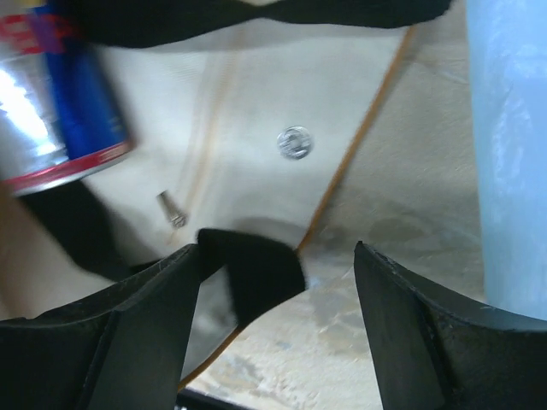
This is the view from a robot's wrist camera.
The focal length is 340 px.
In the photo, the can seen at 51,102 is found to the left of the gripper.
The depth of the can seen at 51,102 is 13 cm.
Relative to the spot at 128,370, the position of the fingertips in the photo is higher.
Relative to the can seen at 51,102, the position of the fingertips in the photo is lower.
